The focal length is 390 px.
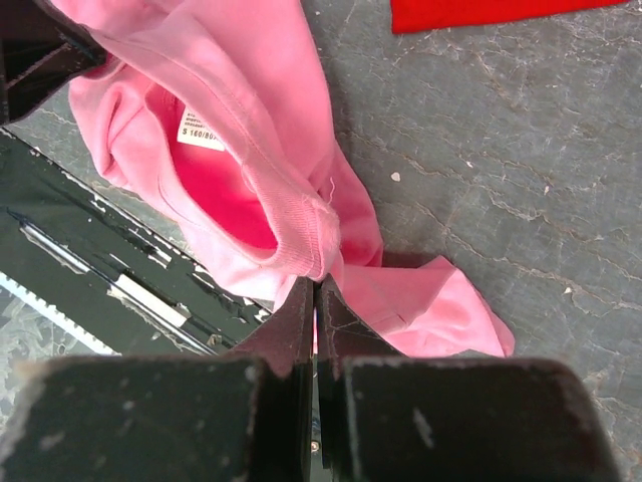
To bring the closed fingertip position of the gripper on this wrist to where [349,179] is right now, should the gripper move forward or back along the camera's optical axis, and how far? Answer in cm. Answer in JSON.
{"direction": "forward", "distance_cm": 14.5}

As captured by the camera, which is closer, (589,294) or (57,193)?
(589,294)

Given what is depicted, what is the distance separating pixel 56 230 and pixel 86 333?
3.81 inches

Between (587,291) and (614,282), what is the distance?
20 millimetres

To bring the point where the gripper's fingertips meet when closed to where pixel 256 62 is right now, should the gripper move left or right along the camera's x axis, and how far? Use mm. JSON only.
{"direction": "left", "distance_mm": 39}

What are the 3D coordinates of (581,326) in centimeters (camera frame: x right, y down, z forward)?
(20.2, 6.5, 30.0)

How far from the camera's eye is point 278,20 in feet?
0.82

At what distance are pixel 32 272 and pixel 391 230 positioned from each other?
32.2cm

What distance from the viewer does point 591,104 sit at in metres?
0.28

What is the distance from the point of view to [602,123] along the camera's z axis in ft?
0.91

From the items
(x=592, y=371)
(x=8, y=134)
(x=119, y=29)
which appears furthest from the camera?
(x=8, y=134)

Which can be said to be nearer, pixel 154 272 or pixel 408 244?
pixel 408 244

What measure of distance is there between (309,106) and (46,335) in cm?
32.0

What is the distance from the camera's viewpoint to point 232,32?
0.790 ft

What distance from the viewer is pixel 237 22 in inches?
9.53

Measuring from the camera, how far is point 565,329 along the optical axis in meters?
0.30

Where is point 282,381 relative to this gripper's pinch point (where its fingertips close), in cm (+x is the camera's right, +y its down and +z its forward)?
(-0.2, -0.2, -10.7)

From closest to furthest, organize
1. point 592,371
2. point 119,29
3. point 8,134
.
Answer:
point 119,29
point 592,371
point 8,134

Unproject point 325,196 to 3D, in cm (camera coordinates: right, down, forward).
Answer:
(0.3, -3.3, 28.1)

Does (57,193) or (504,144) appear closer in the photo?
(504,144)

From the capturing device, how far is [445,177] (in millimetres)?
297

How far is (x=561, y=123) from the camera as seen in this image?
0.924 feet

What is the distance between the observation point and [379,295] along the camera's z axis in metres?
0.27

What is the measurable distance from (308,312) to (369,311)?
16.5 centimetres

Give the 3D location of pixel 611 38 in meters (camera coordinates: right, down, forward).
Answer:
(0.202, -0.142, 0.270)

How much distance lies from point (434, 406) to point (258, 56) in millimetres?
255

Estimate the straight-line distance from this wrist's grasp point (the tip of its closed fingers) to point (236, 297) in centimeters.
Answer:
19.7
